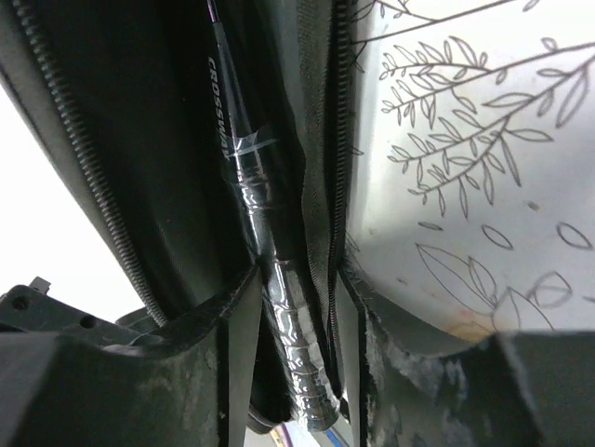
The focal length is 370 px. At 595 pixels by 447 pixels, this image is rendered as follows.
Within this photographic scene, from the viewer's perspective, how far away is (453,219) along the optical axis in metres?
0.088

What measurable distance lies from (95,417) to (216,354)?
0.122 ft

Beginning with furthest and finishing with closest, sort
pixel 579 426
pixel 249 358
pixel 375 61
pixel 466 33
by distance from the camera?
pixel 249 358 → pixel 375 61 → pixel 466 33 → pixel 579 426

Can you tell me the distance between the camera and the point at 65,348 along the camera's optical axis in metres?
0.033

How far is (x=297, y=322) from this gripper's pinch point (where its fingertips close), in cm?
2.0

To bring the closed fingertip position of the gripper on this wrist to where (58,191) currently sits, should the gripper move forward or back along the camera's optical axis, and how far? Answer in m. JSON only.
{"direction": "forward", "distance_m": 0.444}

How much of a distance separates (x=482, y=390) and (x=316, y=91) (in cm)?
8.1

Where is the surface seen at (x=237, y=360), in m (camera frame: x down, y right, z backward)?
(0.035, -0.017, -0.095)

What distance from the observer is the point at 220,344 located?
0.257 ft

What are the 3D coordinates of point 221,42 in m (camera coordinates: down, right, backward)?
(-0.051, -0.022, -0.099)

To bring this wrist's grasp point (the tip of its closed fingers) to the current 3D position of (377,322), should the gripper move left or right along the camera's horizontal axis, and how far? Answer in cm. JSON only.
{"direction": "right", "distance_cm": 2.0}

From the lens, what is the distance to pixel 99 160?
9.4cm

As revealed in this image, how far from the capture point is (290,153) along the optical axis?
119 millimetres

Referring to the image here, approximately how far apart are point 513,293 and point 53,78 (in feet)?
0.379

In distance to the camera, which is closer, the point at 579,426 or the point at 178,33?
the point at 579,426

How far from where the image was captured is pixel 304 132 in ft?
0.358

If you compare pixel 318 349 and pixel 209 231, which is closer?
pixel 209 231

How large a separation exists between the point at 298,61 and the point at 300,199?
0.153ft

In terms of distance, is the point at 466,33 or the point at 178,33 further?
the point at 178,33

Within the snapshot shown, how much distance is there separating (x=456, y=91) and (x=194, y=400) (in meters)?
0.076

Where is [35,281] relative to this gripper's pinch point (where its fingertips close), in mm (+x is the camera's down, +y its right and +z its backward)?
(11, -149, -56)

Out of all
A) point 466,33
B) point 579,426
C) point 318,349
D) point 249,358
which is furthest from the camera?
point 318,349

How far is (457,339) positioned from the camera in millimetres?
73

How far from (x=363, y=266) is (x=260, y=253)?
0.126 feet

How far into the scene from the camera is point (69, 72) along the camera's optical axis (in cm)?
8.4

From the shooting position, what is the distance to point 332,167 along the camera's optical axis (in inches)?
4.45

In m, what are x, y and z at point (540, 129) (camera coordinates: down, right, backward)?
(-0.017, 0.041, -0.062)
